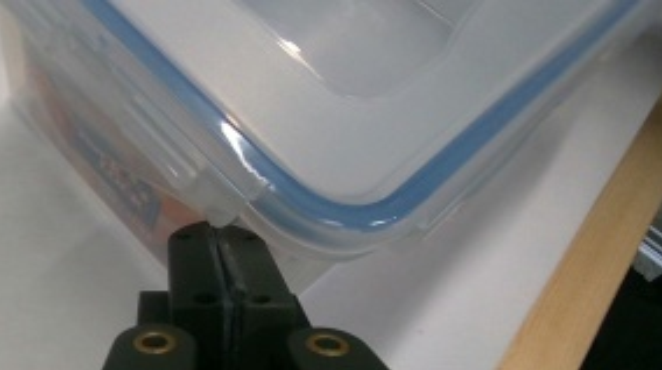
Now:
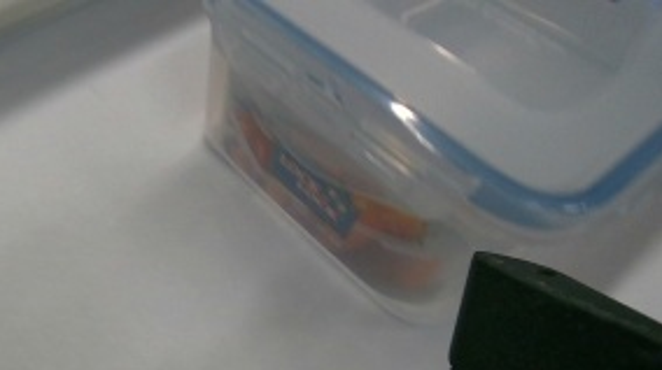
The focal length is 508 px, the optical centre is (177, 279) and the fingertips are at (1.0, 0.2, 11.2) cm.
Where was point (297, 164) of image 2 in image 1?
[94, 140]
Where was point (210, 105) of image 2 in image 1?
[9, 61]
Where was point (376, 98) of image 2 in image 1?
[154, 70]
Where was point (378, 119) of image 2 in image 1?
[156, 96]
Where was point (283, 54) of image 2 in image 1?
[53, 6]
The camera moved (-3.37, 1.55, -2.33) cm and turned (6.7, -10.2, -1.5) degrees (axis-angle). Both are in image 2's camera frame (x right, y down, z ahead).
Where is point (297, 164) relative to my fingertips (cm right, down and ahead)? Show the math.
Same point in image 1: (94, 140)
Lens distortion: small
Without the rotation = (94, 140) rotated by (-6.7, 10.2, 1.5) degrees = (189, 203)
Disparity in x = 189 - 297 = -108 px
Pixels from centre = 189 - 177 = 12 px
Depth = (focal length × move right - pixels from centre × move ahead) / disparity = (508 × (-3.37) - 12 × (-2.33)) / (-108) = (-1711.96 - (-27.96)) / (-108) = -1684 / (-108) = 15.6 cm
Right of the camera = (x - centre x) × depth / focal length = (297 - 177) × 15.6 / 508 = 3.7 cm
Down from the camera = (y - centre y) × depth / focal length = (164 - 279) × 15.6 / 508 = -3.5 cm
Offset = (right, down, depth) - fingertips = (3.7, -3.5, 15.6) - (1.0, 0.2, 11.2) = (2.7, -3.7, 4.4) cm
Between the fingers? no
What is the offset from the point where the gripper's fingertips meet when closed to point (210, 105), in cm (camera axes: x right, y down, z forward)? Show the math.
Same point in image 1: (9, 61)
Lens distortion: small
Without the rotation = (9, 61) rotated by (-6.7, 10.2, 1.5) degrees = (114, 133)
Disparity in x = 114 - 210 = -96 px
Pixels from centre = 114 - 177 = -63 px
Depth = (focal length × move right - pixels from centre × move ahead) / disparity = (508 × (-3.37) - (-63) × (-2.33)) / (-96) = (-1711.96 - 146.79) / (-96) = -1858.75 / (-96) = 19.4 cm
Right of the camera = (x - centre x) × depth / focal length = (210 - 177) × 19.4 / 508 = 1.3 cm
Down from the camera = (y - centre y) × depth / focal length = (105 - 279) × 19.4 / 508 = -6.6 cm
Offset = (right, down, depth) - fingertips = (1.3, -6.6, 19.4) - (1.0, 0.2, 11.2) = (0.3, -6.8, 8.2) cm
Between the fingers? no
